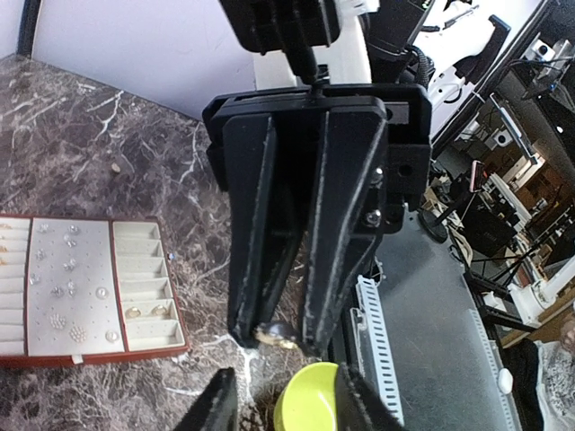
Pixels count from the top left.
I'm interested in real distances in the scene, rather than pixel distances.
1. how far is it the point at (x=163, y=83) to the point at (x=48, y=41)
about 32.0 centimeters
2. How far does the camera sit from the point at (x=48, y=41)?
about 48.9 centimeters
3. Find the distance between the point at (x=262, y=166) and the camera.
about 10.2 centimeters
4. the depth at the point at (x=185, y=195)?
about 42.7 centimeters
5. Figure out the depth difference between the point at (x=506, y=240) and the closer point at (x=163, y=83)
about 220.8 centimeters
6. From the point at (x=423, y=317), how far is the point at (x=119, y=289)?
about 49.8 centimeters
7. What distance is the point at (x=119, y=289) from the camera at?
about 26.5 centimeters
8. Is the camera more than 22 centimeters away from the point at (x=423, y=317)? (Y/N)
Y
